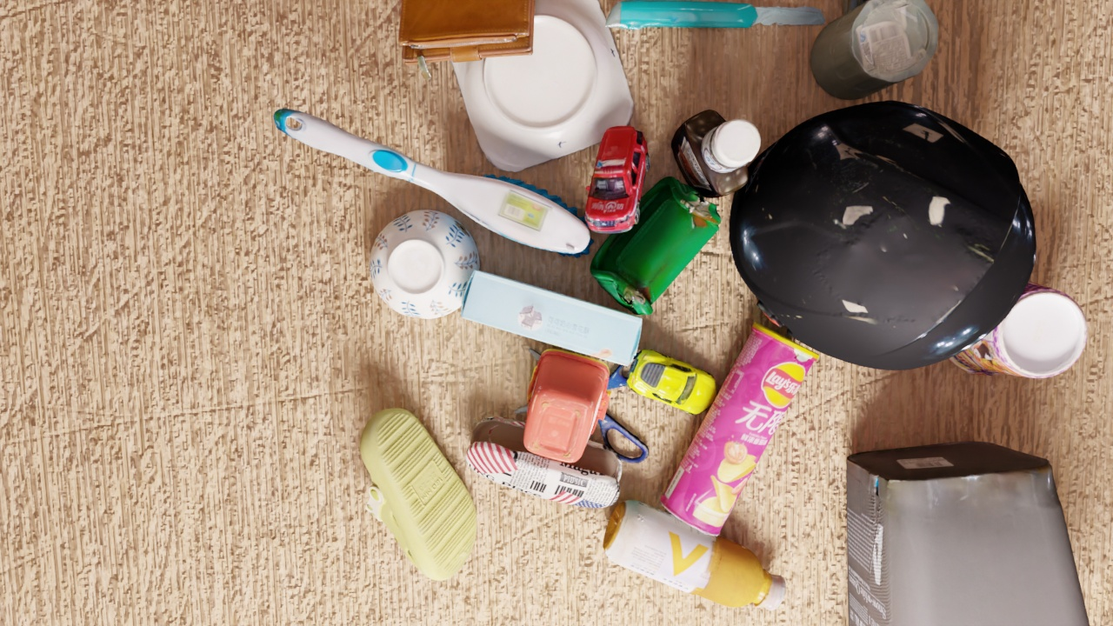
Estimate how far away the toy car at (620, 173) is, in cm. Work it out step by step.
Edges: (627, 125), (608, 234)
Actual size across the view ≈ 10.6 cm
Size in pixels = √((627 − 608)² + (234 − 125)²) = 111 px
Focal length ≈ 800 px
Depth = focal length × actual size / size in pixels = 800 × 10.6 / 111 = 76.4 cm
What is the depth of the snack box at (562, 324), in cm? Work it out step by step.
Edges: (467, 293), (639, 344)
Actual size across the view ≈ 17.8 cm
Size in pixels = √((639 − 467)² + (344 − 293)²) = 179 px
Depth = focal length × actual size / size in pixels = 800 × 17.8 / 179 = 79.6 cm
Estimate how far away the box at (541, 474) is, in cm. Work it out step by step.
Edges: (468, 445), (619, 493)
Actual size across the view ≈ 16.1 cm
Size in pixels = √((619 − 468)² + (493 − 445)²) = 158 px
Depth = focal length × actual size / size in pixels = 800 × 16.1 / 158 = 81.5 cm
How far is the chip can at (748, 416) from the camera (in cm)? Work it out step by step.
Edges: (787, 338), (688, 524)
Actual size across the view ≈ 21.4 cm
Size in pixels = √((787 − 688)² + (524 − 338)²) = 211 px
Depth = focal length × actual size / size in pixels = 800 × 21.4 / 211 = 81.1 cm
